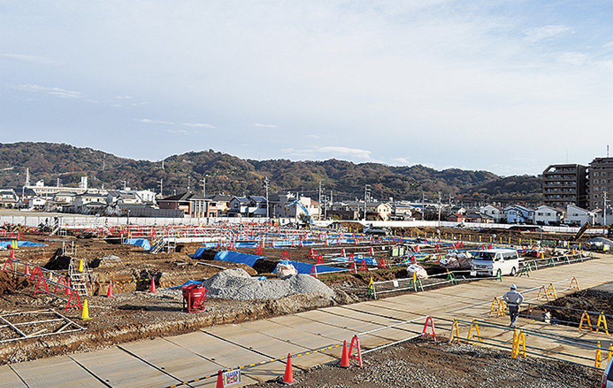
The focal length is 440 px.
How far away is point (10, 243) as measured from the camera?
35750mm

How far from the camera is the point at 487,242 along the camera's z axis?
5669cm

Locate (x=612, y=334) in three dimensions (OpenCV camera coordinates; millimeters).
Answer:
(9753, 4466, 14047)

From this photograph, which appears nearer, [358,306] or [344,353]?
[344,353]

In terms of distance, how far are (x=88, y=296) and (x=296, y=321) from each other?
8243 millimetres

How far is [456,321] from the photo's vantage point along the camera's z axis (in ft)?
40.3

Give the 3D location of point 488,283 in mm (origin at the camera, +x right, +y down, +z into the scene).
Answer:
(9948, 4869, 24094)

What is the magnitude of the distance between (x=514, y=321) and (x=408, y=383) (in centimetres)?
615

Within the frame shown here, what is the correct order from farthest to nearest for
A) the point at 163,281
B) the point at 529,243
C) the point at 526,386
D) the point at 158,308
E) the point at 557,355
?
the point at 529,243, the point at 163,281, the point at 158,308, the point at 557,355, the point at 526,386

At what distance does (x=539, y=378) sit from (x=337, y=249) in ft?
103

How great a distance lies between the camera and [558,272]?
2962 cm

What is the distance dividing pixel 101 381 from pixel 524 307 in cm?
1616

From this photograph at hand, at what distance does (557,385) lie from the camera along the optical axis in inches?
368

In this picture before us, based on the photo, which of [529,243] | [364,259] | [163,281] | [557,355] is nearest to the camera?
[557,355]

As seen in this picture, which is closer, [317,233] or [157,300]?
[157,300]

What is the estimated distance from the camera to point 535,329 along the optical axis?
46.9 ft

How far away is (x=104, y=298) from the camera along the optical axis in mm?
16391

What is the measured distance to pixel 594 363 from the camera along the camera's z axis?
10.9 meters

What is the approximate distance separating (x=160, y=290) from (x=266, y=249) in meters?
21.6

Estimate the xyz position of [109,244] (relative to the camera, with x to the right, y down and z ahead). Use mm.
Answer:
(-17121, 4363, 38250)

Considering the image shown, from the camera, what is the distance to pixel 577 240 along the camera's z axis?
61.9m

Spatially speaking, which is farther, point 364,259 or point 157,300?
point 364,259

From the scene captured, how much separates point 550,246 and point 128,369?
1982 inches
